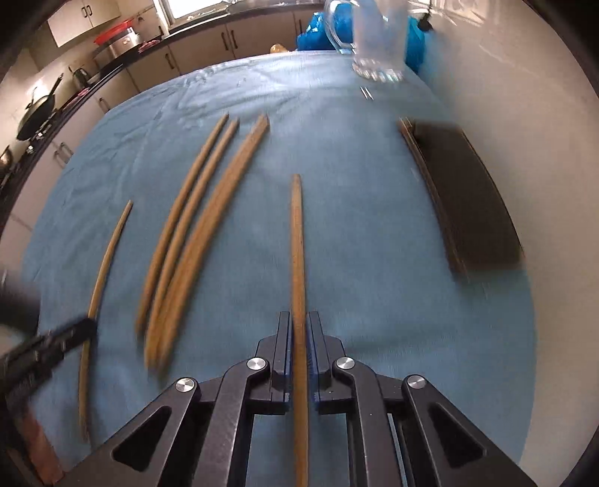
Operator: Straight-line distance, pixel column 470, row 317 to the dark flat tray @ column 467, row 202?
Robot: 8.8cm
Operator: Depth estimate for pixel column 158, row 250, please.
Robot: 15.3cm
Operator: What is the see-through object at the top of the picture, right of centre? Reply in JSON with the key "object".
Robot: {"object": "clear mug or jug with a handle"}
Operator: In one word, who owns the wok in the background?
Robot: Unknown
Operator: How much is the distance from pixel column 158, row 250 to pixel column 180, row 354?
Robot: 7.9cm
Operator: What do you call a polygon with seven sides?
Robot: A heptagon
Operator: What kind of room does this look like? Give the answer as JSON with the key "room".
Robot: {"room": "kitchen"}
